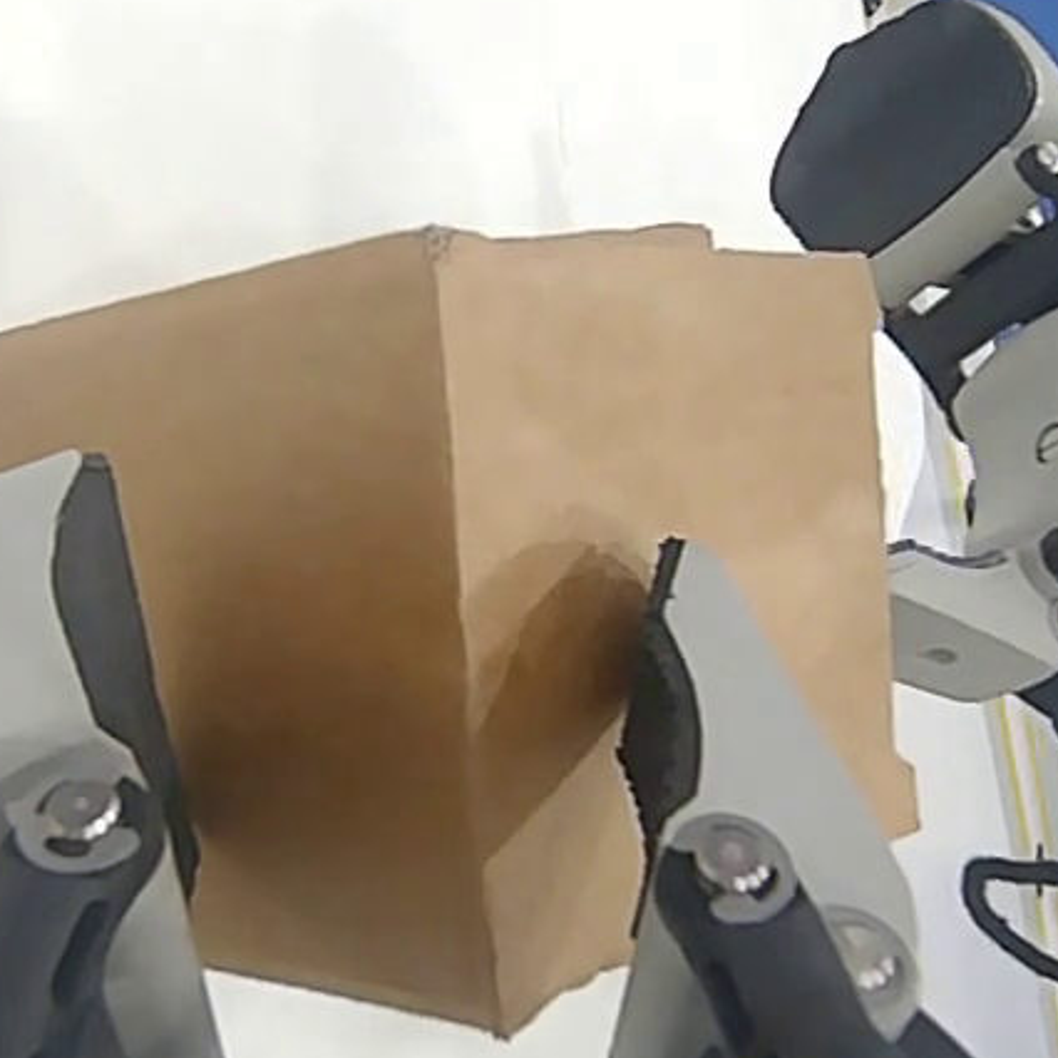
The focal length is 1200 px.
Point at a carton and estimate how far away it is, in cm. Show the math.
Location: (525, 485)
Edge pixels: (371, 238), (557, 996)
Size in pixels = √((557 - 371)² + (996 - 238)²) = 780 px
Actual size ≈ 7.9 cm
Distance = focal length × actual size / size in pixels = 1200 × 7.9 / 780 = 12.2 cm
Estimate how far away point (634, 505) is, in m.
0.13
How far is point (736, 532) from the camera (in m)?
0.14
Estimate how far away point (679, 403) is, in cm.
13.7
